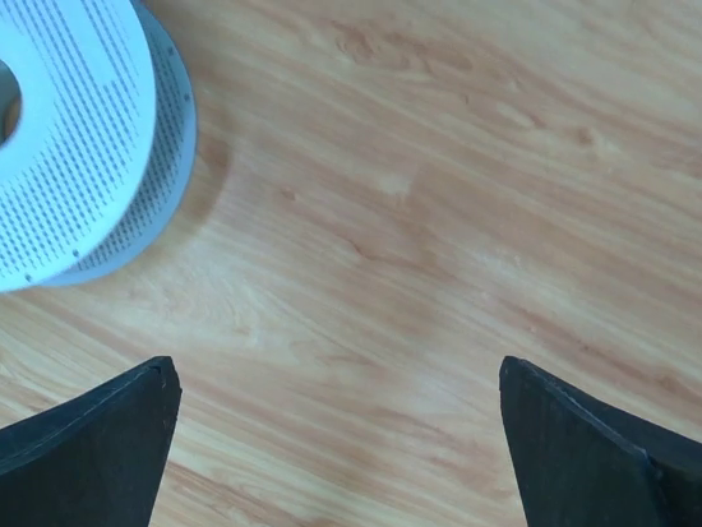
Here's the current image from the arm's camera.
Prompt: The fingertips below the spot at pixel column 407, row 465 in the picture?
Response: No.

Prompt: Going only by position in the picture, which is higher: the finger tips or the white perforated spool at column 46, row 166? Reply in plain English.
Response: The white perforated spool at column 46, row 166 is higher in the picture.

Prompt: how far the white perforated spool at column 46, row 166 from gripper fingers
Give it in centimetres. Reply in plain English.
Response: I'd put it at 21.8 cm.

